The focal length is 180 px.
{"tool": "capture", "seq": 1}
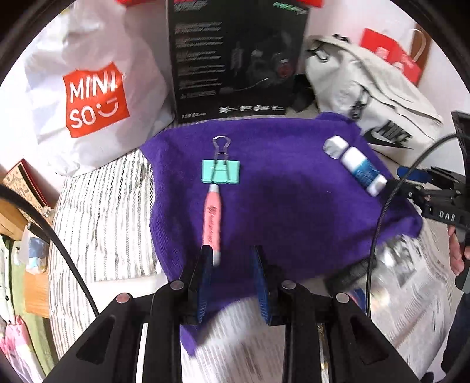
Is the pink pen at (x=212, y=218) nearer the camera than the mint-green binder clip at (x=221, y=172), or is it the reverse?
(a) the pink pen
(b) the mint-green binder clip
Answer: a
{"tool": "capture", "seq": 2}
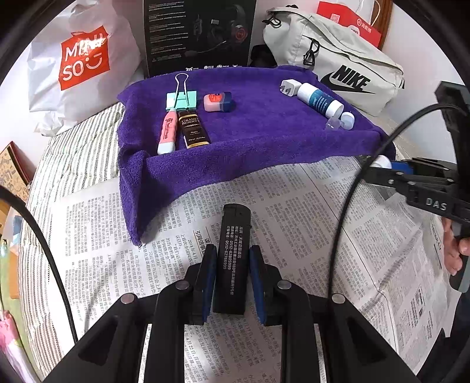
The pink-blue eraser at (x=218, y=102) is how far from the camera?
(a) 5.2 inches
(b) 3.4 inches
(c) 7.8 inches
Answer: c
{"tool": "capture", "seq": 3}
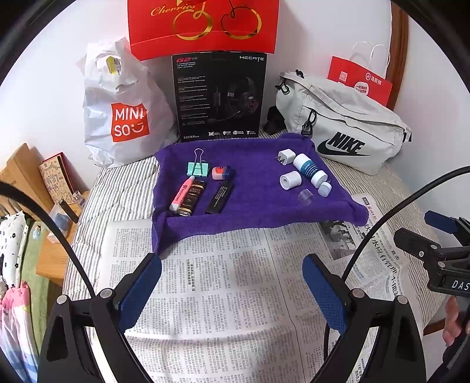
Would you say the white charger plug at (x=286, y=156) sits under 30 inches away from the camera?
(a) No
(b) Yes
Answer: b
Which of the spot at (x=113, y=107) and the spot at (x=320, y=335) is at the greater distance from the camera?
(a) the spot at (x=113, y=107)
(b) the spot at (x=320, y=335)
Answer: a
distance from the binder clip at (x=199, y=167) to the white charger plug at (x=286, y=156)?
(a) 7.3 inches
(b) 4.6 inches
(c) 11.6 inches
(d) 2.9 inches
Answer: a
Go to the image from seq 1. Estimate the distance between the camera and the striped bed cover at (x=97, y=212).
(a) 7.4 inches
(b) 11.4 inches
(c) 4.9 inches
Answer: a
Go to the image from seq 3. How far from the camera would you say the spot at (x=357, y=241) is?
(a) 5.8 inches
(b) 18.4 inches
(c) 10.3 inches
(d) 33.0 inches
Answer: c
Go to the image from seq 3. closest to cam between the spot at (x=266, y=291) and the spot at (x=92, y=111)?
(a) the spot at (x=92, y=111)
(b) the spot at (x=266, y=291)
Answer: b
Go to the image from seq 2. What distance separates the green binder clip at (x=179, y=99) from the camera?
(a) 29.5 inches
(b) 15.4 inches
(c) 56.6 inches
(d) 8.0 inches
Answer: d
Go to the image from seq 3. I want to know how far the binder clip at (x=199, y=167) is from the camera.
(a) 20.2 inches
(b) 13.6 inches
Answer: b
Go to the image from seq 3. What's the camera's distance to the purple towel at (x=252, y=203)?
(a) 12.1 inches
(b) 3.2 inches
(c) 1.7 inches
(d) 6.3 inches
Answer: a
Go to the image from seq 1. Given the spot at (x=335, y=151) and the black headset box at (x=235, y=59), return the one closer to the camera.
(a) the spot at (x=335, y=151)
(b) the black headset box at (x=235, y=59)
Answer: b
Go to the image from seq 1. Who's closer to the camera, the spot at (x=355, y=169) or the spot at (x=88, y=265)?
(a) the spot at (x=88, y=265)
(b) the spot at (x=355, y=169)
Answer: a
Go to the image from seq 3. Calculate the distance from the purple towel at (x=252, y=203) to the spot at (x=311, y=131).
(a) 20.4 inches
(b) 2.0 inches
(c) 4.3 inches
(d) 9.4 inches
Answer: d
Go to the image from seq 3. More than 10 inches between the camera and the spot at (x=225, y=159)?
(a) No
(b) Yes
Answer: b
